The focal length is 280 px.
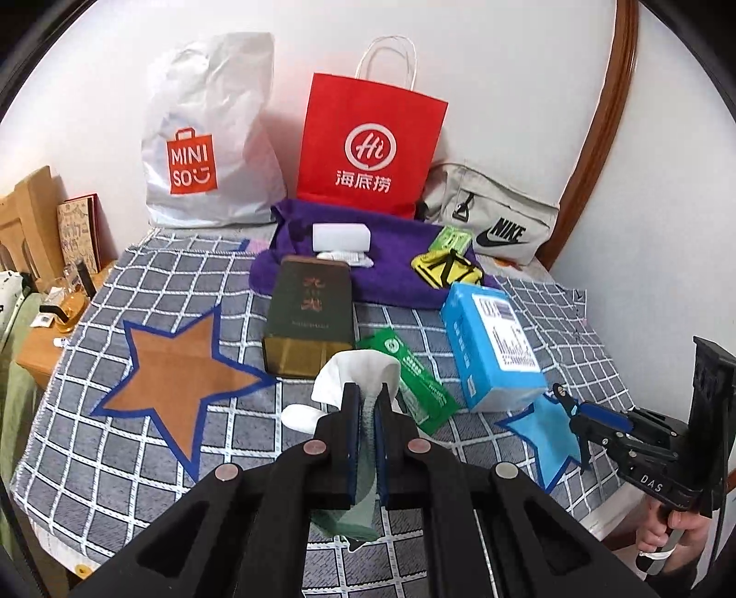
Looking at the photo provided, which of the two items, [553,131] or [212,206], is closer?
[212,206]

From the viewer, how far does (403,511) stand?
198 millimetres

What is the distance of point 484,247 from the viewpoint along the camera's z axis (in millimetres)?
546

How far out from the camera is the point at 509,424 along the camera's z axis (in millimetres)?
278

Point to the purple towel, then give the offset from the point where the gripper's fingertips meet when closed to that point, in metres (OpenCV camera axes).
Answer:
(396, 271), offset (0.050, -0.109, 0.294)

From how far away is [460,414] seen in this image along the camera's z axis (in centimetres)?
27.9

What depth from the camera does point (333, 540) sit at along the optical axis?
6.63 inches

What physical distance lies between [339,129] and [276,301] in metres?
0.322

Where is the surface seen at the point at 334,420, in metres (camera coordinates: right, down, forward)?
(-0.010, 0.033, 0.089)

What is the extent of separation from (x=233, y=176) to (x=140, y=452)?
0.368m

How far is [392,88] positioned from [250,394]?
0.473 m

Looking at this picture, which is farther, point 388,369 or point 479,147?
point 479,147

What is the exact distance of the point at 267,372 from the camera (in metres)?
0.263

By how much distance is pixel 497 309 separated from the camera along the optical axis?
0.326 m

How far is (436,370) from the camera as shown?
1.034 ft

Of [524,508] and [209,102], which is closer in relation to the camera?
[524,508]

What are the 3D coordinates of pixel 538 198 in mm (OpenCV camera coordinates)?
(398, -277, 510)

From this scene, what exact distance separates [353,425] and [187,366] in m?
0.233
